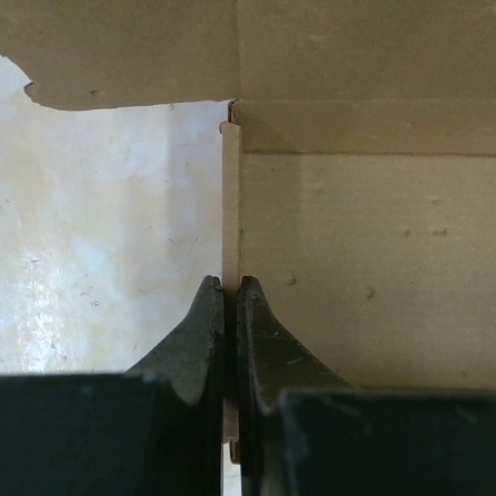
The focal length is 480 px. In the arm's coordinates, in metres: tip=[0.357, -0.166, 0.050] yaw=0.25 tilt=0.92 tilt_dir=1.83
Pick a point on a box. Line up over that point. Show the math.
Box: pixel (460, 132)
Where the gripper would land: (235, 284)
Error right in the picture: about 0.071 m
Error up in the picture: about 0.049 m
Picture right, in the arm's axes = (cos(yaw), sin(yaw)) = (cos(0.25), sin(0.25)) = (0.969, 0.247)
Picture up, in the arm's axes = (-sin(yaw), cos(yaw)) = (-0.247, 0.969)
Move = error right * picture right + error up * picture up = 0.071 * (0.969, 0.247) + 0.049 * (-0.247, 0.969) = (0.057, 0.065) m
Target = tip + move = (0.357, -0.166) + (0.057, 0.065) = (0.414, -0.101) m
Distance to move = sqrt(0.057^2 + 0.065^2) = 0.086 m
Lined up before the move (within 0.02 m)? 0.086 >= 0.02, so no
